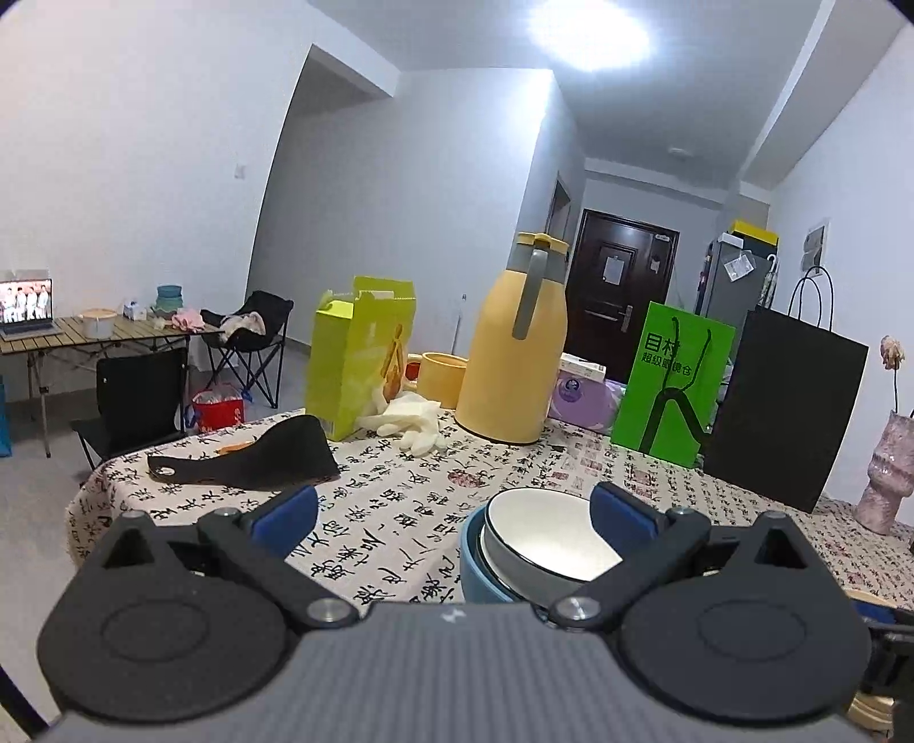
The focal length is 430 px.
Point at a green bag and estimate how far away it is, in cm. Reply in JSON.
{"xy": [671, 393], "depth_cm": 73.5}
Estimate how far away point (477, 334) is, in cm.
67.7
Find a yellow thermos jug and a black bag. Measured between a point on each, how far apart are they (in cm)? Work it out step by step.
Yellow thermos jug: pixel (518, 339), depth ≈ 61.5 cm
Black bag: pixel (794, 383), depth ≈ 61.2 cm
Offset across the image ≈ 54.7 cm
Depth offset = 61.5 - 61.2 = 0.3 cm
Straight-line distance = √(offset across the image² + depth offset²) = √(54.7² + 0.3²) = 54.7 cm
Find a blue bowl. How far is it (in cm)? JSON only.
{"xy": [480, 586], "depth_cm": 23.3}
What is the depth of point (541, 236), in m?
0.612
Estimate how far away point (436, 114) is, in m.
3.099
